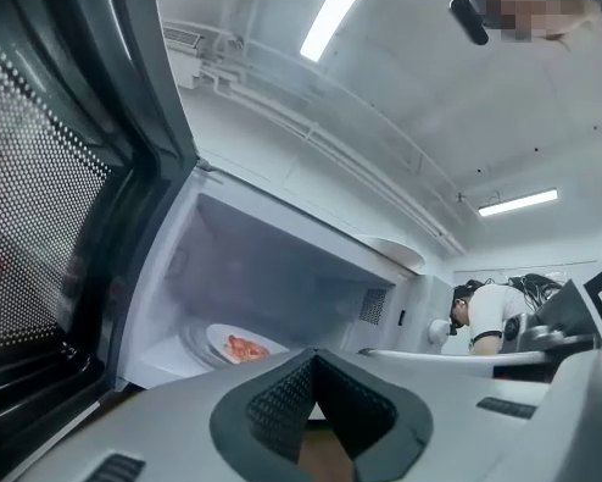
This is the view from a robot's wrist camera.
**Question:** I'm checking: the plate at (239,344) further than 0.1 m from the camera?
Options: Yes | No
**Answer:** Yes

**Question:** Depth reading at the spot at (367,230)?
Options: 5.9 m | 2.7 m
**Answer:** 2.7 m

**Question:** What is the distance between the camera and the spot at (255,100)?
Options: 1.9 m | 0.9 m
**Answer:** 1.9 m

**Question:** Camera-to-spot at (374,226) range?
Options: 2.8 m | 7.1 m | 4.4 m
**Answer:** 2.8 m

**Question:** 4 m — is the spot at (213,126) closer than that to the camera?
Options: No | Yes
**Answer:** Yes

